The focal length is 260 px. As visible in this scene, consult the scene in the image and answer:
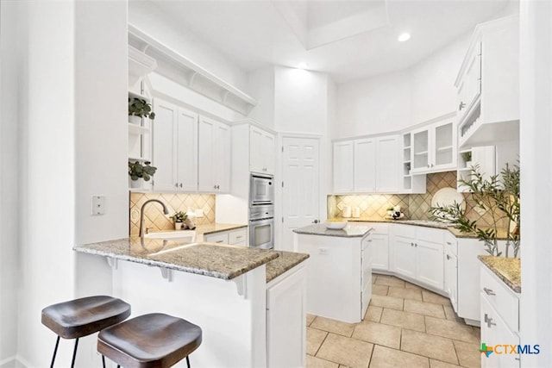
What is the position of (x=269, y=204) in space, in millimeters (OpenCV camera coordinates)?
(-103, 331, 4211)

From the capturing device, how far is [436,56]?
4.05m

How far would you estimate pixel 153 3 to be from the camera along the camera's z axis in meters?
2.98

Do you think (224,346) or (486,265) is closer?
(224,346)

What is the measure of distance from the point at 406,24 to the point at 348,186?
258 cm

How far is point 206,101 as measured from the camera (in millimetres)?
3791

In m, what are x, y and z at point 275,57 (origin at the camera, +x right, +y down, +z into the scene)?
(-0.01, -2.04, 4.24)

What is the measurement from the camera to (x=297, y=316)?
1662 mm

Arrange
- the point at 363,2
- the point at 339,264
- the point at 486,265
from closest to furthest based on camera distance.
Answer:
the point at 486,265
the point at 339,264
the point at 363,2

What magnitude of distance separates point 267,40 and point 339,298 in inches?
139

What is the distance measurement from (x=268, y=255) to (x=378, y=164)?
389cm

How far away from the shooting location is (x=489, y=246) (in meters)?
2.22

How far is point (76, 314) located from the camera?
3.92 feet

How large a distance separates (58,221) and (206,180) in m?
1.88

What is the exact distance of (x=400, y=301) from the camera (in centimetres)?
329

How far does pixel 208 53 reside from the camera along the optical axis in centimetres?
383

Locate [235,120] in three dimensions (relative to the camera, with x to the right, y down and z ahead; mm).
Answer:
(-679, -1058, 4363)

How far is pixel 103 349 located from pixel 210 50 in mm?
3905

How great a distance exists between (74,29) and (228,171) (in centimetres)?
245

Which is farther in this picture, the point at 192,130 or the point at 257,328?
the point at 192,130

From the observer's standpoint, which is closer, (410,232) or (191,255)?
(191,255)

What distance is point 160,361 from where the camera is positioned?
0.89 metres

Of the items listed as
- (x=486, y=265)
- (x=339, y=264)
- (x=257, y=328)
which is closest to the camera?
(x=257, y=328)
